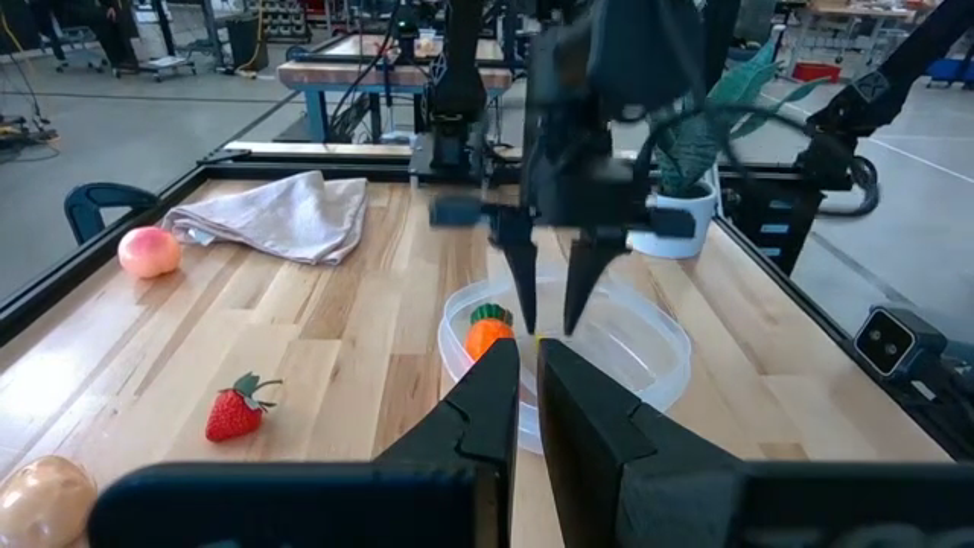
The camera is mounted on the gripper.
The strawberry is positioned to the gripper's left.
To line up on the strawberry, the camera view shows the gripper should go down.
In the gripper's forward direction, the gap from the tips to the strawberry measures 0.179 metres.
